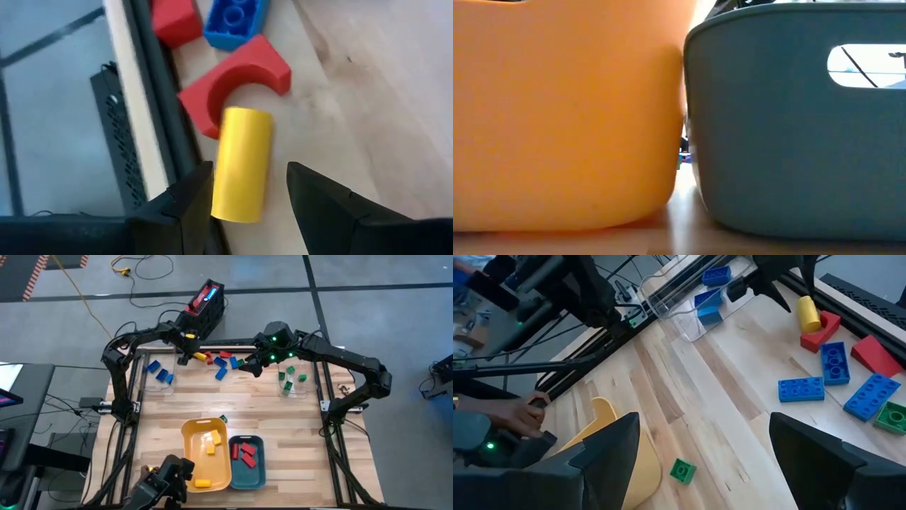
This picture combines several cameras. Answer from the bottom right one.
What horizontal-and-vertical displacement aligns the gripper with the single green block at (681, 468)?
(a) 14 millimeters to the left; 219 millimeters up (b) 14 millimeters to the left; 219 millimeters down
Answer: (b)
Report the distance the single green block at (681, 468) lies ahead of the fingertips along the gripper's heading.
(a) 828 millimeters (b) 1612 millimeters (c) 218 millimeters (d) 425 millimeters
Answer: (c)
